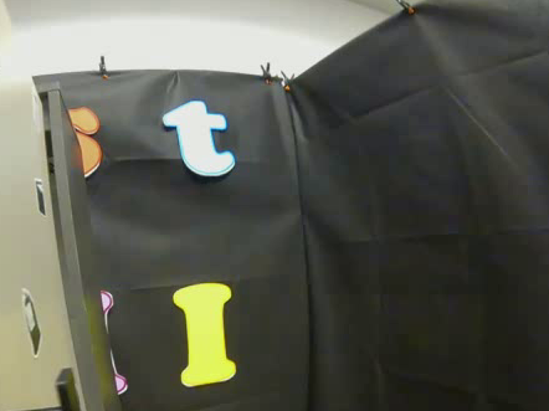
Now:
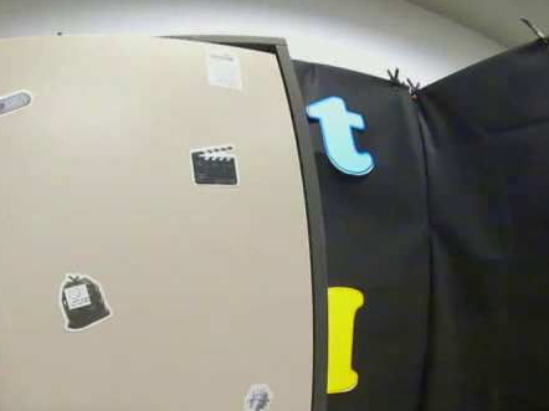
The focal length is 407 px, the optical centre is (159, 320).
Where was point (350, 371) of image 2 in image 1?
[225, 362]
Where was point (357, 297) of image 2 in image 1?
[223, 291]
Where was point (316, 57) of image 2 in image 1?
[181, 63]
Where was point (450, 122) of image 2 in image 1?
[319, 109]
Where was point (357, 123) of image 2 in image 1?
[218, 124]
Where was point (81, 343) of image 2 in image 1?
moved
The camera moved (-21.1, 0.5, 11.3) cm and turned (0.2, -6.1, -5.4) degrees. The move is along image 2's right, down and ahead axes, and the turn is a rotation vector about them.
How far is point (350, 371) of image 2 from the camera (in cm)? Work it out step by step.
In image 1: (225, 362)
Lens distortion: too large to triangulate
Estimated depth: about 98.5 cm
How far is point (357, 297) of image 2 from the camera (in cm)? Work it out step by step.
In image 1: (223, 291)
Lens distortion: too large to triangulate
Estimated depth: about 96.7 cm
